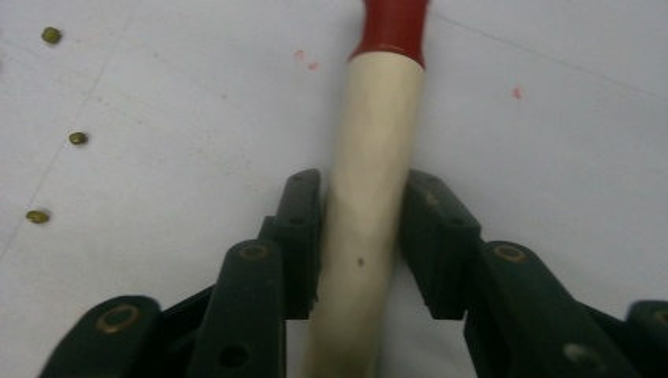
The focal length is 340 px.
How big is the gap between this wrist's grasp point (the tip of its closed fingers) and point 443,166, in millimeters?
31

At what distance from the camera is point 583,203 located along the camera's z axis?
114 mm

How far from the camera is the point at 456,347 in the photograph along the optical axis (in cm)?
10.7

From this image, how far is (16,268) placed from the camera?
0.353 ft

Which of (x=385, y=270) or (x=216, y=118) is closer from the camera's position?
(x=385, y=270)

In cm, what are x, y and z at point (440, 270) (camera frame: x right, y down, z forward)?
(2.3, 1.8, 7.4)

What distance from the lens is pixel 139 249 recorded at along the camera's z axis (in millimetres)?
109

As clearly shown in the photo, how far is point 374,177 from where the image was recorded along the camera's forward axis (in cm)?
8.3

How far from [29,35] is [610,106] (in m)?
0.204

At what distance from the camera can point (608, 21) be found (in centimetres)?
12.3

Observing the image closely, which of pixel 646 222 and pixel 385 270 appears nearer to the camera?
pixel 385 270

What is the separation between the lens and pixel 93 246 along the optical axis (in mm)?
109

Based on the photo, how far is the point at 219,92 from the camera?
0.117 m

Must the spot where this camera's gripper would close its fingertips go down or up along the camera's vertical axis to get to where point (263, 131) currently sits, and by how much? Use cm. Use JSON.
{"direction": "up", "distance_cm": 2.6}

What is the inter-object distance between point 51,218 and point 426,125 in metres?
0.127

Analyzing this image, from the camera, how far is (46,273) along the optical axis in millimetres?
107

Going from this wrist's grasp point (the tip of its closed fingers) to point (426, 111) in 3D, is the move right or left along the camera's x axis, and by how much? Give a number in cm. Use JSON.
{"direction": "right", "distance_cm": 2.3}

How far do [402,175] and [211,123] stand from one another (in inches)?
2.66

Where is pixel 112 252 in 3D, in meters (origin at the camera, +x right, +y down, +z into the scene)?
(-0.071, 0.021, 0.109)

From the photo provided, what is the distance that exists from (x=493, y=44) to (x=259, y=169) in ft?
0.306

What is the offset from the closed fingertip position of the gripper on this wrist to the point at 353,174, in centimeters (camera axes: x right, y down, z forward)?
(-0.4, -1.0, -2.8)

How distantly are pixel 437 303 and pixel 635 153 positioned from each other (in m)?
0.098

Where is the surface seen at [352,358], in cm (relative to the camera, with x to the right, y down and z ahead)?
(0.4, 4.0, 8.0)

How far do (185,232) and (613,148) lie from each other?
0.147 meters
